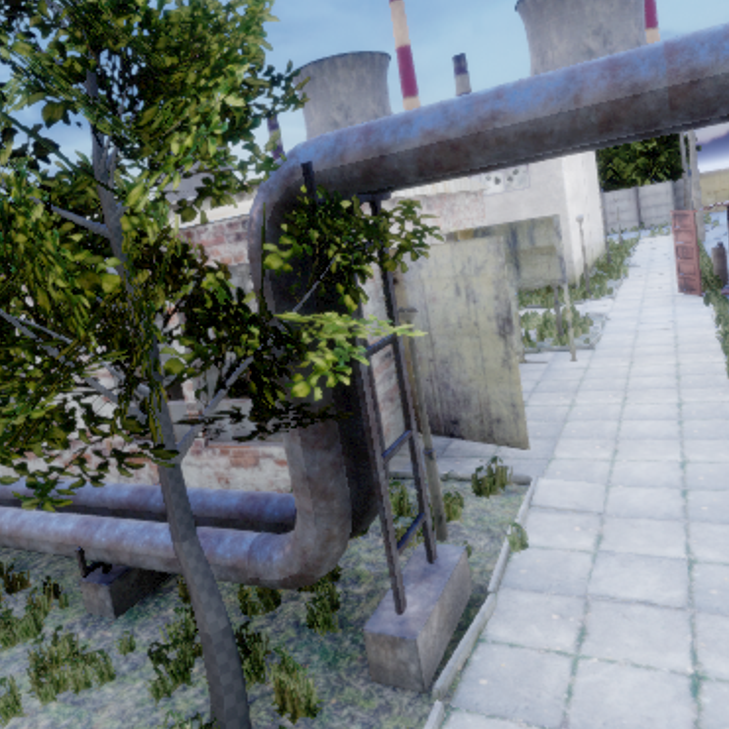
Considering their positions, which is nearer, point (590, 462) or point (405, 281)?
point (590, 462)

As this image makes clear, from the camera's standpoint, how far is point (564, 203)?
28.7 metres

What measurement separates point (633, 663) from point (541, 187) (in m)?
25.6

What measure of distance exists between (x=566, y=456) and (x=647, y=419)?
226 cm

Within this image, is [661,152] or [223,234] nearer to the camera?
[223,234]

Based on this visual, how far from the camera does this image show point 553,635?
22.8ft

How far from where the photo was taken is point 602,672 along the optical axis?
20.8 ft

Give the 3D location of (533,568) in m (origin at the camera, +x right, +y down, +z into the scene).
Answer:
(2.05, 2.51, 8.19)

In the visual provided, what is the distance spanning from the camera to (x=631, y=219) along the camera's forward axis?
190 feet

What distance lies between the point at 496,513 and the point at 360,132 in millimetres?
6431

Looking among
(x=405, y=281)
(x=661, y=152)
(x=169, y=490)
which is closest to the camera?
(x=169, y=490)

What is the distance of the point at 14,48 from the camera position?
14.6 ft

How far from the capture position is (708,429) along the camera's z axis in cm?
1169

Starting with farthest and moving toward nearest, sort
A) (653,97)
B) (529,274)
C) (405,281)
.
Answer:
(529,274)
(405,281)
(653,97)

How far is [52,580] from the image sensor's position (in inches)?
377

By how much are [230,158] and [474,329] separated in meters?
7.17

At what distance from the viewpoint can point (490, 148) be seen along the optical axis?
4.87 metres

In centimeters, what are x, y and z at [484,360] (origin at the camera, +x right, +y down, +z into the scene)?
(213, -11, 1174)

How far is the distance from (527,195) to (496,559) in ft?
78.3

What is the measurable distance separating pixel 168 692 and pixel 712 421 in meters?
10.2

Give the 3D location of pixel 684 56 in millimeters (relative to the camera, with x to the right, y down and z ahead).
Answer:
(2066, -2023, 4205)

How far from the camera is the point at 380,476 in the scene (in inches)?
248

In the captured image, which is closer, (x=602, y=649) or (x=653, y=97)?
(x=653, y=97)
